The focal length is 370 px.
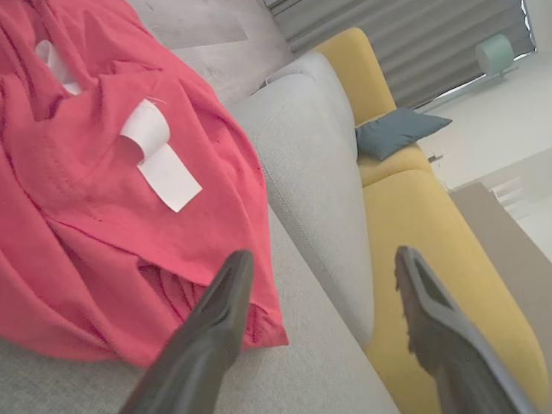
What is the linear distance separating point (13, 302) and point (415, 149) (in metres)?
1.958

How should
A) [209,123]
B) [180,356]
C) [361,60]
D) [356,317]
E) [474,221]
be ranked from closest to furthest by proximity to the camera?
[180,356] < [209,123] < [356,317] < [474,221] < [361,60]

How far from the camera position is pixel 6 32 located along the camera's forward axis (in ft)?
0.637

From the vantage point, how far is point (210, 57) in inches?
62.76

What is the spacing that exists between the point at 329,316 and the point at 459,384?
44.1cm

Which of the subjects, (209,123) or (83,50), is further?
(209,123)

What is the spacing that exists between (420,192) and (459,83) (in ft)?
8.539

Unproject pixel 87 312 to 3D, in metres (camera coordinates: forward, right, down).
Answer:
(0.168, -0.083, 0.047)

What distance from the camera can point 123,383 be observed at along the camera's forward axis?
0.196 metres

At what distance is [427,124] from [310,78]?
769mm

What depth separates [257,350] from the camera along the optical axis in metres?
0.301

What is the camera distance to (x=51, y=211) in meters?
0.171

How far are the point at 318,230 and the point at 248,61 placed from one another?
1.643 metres

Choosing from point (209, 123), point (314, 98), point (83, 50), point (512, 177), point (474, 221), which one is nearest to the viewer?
point (83, 50)

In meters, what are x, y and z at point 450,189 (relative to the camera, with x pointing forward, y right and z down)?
(1.919, 0.965, -0.102)

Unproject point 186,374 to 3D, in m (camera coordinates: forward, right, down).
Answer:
(0.067, -0.016, 0.030)

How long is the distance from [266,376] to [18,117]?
241 millimetres

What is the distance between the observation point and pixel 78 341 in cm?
16.8

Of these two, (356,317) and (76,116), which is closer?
(76,116)

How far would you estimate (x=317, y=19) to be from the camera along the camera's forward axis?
3.415 m

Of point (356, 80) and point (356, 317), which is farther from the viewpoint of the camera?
point (356, 80)

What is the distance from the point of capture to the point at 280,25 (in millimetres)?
3480

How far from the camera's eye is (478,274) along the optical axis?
898mm
